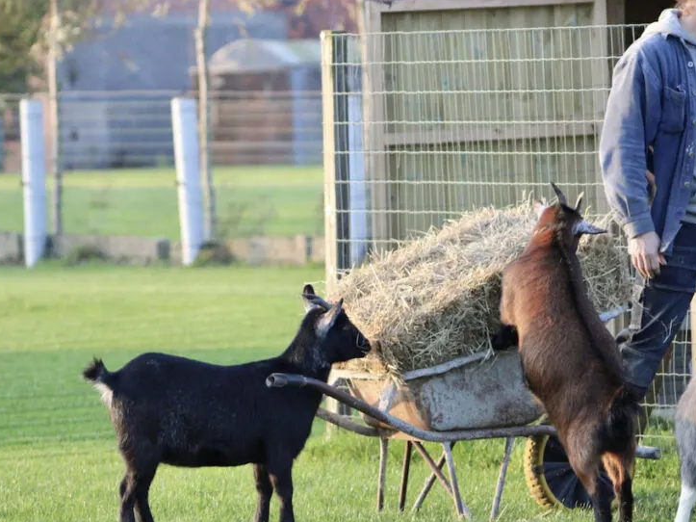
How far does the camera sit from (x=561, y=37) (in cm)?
1652

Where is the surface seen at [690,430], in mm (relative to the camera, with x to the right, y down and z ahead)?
(1303, 646, 10823)

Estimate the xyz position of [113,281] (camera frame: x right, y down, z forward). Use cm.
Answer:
(-302, 27, 3674)

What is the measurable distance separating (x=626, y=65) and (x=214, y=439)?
2255 millimetres

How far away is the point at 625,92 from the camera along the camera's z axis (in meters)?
11.4

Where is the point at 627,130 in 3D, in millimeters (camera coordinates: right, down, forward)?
(1112, -520, 11346)

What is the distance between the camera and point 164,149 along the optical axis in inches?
2821

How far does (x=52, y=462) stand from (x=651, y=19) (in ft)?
16.6

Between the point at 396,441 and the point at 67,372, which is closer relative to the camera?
the point at 396,441

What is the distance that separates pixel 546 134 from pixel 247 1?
28333mm

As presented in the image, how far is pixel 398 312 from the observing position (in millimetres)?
12341

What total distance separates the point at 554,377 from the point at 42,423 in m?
8.83

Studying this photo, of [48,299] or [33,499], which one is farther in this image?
[48,299]

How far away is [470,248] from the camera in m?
12.8

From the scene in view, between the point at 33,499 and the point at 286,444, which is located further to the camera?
the point at 33,499

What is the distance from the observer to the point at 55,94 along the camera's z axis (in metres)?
43.3

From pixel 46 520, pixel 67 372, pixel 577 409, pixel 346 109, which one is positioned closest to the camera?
pixel 577 409

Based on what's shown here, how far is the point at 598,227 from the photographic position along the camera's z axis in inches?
462

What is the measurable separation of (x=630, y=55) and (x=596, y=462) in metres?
1.75

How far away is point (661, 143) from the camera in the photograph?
38.0ft

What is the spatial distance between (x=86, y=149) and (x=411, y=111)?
181 ft

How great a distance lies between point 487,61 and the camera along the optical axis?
51.5 ft

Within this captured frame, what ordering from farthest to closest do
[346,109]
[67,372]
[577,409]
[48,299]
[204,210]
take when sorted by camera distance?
[204,210] → [48,299] → [67,372] → [346,109] → [577,409]
